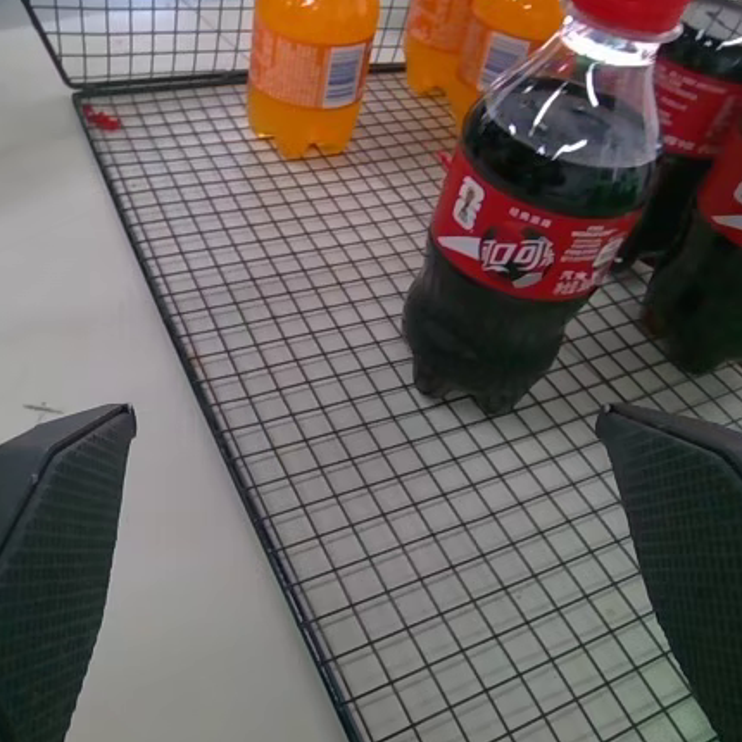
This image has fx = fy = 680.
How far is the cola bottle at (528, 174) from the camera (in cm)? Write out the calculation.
Actual span ≈ 6.2 cm
Endpoints: (455, 152), (641, 210)
Apparent span = √((641 − 455)² + (210 − 152)²) = 195 px
Distance from the camera = focal length × actual span / apparent span = 680 × 6.2 / 195 = 21.6 cm
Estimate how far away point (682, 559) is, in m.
0.08
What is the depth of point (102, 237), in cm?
31.5
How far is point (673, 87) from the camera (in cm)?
27.8
